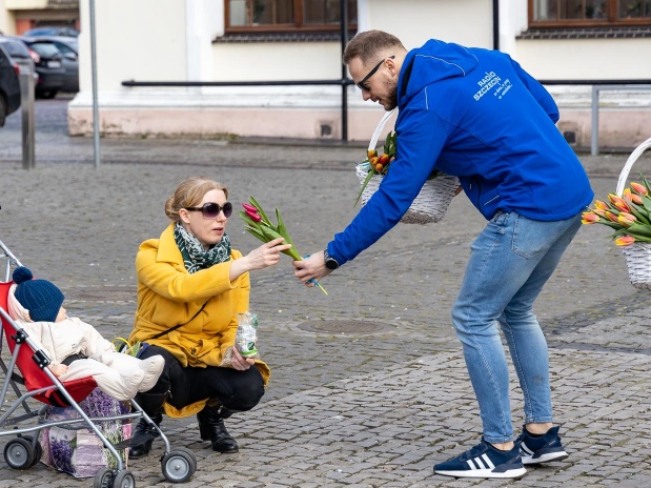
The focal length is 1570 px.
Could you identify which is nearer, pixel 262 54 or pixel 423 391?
pixel 423 391

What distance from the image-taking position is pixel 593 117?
20.1 m

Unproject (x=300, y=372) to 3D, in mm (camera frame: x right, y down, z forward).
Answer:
(-122, 624, 7603)

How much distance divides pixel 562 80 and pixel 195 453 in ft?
52.8

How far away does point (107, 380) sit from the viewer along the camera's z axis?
5550 millimetres

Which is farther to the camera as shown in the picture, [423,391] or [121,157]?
[121,157]

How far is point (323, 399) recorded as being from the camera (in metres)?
7.04

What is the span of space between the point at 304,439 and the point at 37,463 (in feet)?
3.50

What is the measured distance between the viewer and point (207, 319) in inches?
234

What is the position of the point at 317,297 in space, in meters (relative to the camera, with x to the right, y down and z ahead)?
(-0.05, 0.34, 9.93)

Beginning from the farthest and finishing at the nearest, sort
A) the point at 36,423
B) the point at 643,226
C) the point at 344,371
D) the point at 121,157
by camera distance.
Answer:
1. the point at 121,157
2. the point at 344,371
3. the point at 36,423
4. the point at 643,226

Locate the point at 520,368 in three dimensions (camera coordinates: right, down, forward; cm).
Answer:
(73, 47, 591)

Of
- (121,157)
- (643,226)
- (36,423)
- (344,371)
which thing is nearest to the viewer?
(643,226)

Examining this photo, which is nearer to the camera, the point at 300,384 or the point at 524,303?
the point at 524,303

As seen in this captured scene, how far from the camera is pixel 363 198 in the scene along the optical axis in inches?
250

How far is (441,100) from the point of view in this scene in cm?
537

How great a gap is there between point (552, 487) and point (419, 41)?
17.3m

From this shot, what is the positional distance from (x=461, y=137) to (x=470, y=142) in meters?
0.04

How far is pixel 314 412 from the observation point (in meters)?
6.76

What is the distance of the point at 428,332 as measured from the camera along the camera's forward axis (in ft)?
28.5

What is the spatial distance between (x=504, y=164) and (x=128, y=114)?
1956 centimetres

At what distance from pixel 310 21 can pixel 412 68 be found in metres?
18.5

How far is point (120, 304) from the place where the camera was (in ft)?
31.5
